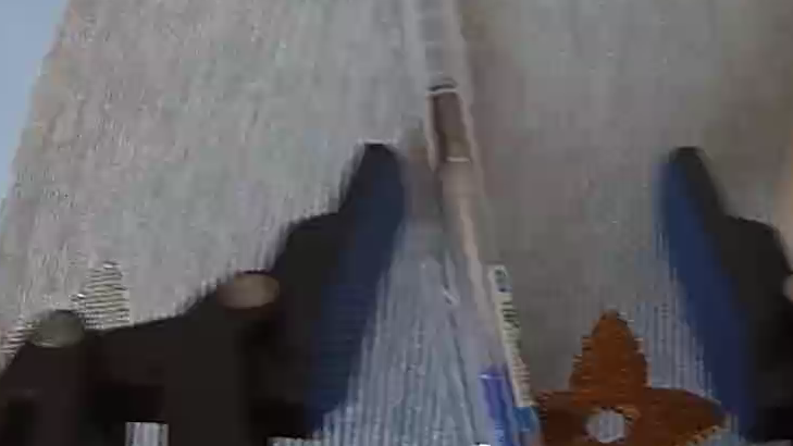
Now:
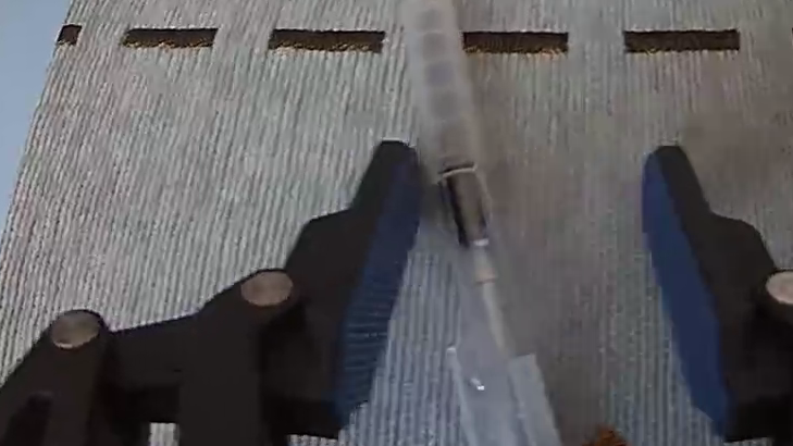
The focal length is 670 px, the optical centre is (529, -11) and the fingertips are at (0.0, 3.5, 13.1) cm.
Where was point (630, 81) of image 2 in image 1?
out of view
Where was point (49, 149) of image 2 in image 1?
[75, 44]
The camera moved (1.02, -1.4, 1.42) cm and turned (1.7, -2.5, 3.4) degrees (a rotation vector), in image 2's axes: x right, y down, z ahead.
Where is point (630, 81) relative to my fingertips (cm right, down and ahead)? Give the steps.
Match in image 1: out of view, so can't triangulate
Depth by eye ≈ 14.1 cm
Right of the camera = (x − centre x) × depth ÷ focal length = (630 − 529) × 14.1 ÷ 670 = 2.1 cm
Down from the camera = (y − centre y) × depth ÷ focal length = (81 − (-11)) × 14.1 ÷ 670 = 1.9 cm
Offset = (right, down, depth) − fingertips = (2.1, 1.9, 14.1) − (0.0, 3.5, 13.1) = (2.1, -1.6, 1.0) cm
Between the fingers? maybe
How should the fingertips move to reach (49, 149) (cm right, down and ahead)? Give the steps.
Match in image 1: (75, 44)
Lens distortion: too large to triangulate
Depth by eye ≈ 12.3 cm
Right of the camera ≈ -11.2 cm
Down from the camera ≈ 3.7 cm
Offset = (right, down, depth) − fingertips = (-11.2, 3.7, 12.3) − (0.0, 3.5, 13.1) = (-11.2, 0.2, -0.8) cm
Between the fingers? no
